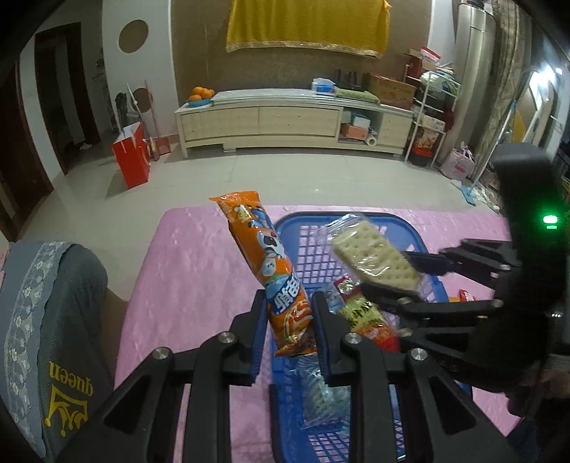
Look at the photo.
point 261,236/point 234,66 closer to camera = Point 261,236
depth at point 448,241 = 39.8 cm
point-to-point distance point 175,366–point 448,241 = 53.5 cm
